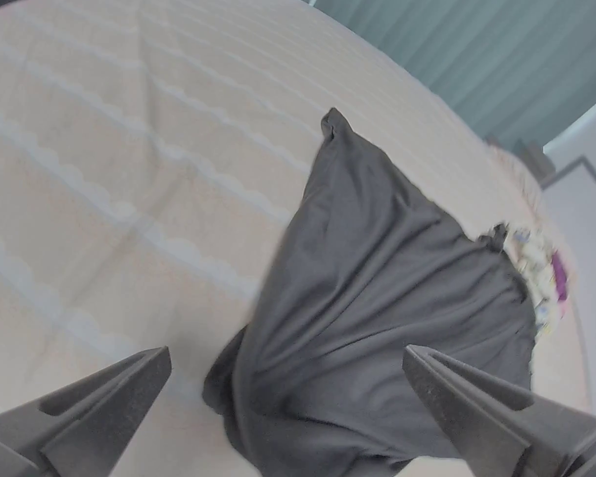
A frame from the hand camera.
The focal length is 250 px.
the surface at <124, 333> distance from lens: 125 millimetres.
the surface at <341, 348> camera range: 187 millimetres.
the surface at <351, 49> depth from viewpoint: 693 millimetres.
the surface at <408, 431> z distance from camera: 181 millimetres.
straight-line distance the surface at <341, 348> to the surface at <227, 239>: 122 millimetres.
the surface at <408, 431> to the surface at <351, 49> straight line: 934 millimetres.
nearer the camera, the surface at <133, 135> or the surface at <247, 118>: The surface at <133, 135>.
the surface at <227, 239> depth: 190 millimetres.
